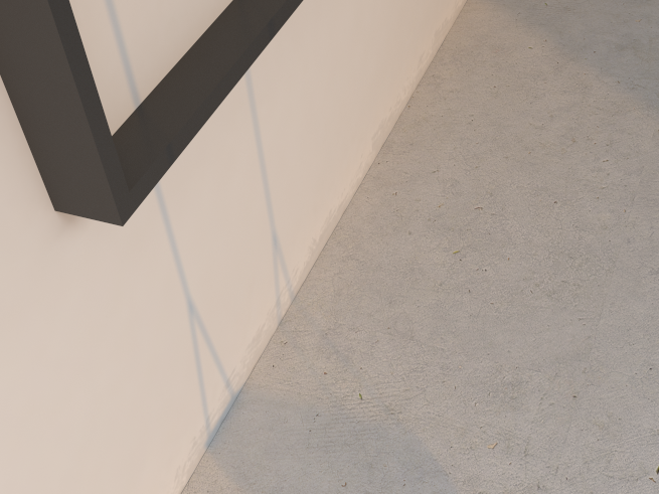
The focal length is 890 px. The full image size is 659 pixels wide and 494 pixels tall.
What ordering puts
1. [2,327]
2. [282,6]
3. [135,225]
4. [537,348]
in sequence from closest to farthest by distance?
1. [2,327]
2. [135,225]
3. [282,6]
4. [537,348]

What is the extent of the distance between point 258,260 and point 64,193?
727 mm

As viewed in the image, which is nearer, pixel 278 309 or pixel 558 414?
pixel 558 414

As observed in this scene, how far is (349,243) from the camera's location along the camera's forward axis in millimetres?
2214

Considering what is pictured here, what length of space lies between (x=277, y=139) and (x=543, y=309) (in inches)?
28.0

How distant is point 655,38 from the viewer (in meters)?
2.78

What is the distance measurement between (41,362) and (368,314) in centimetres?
95

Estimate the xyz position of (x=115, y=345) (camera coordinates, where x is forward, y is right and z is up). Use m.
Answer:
(1.39, -0.34, -0.16)

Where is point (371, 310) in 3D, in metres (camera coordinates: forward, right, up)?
(2.04, 0.10, -0.15)

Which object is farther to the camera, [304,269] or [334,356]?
[304,269]

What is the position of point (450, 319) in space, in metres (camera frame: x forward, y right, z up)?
(2.00, 0.27, -0.16)

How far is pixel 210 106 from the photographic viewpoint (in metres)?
1.31

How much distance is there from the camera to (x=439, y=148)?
247 cm

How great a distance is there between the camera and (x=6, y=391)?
3.80ft

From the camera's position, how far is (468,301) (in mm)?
2041

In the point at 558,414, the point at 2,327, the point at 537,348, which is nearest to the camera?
the point at 2,327

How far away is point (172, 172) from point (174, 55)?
0.62 ft

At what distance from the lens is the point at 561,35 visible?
112 inches

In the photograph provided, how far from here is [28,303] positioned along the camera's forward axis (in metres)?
1.17

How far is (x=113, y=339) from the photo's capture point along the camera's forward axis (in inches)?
54.4

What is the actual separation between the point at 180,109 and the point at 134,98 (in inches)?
2.6

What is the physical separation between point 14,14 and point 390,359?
3.84 ft

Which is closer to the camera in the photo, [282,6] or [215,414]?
[282,6]
